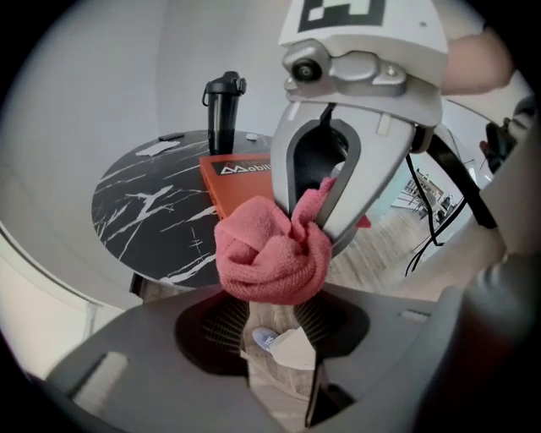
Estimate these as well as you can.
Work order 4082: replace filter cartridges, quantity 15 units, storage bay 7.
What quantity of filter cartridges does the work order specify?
The work order specifies 15 units of filter cartridges.

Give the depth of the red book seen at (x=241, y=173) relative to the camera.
7.8 inches

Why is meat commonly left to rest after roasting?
Resting allows the juices to redistribute, so that less liquid is lost when the meat is carved.

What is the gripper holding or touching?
A pink cloth

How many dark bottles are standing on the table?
One

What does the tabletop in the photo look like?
Black with white marble-like veins

